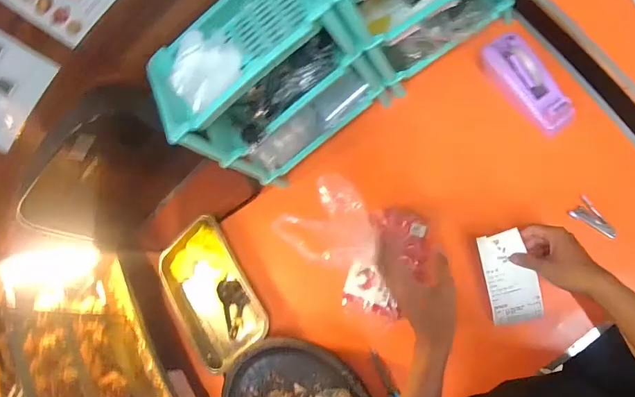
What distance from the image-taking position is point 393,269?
54.2cm

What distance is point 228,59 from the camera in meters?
0.66

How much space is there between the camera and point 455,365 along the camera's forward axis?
0.63m

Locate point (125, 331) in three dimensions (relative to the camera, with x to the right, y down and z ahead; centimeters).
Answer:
(-44.1, 27.1, 83.8)

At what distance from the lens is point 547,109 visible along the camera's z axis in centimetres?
61.9

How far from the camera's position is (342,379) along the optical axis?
2.318 ft

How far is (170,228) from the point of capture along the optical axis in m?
1.03

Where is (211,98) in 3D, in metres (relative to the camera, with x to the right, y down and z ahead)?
(-0.178, -0.155, 0.663)

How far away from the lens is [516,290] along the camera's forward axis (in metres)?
0.57

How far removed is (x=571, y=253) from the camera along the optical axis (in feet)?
1.64

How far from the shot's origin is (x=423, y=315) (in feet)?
1.72
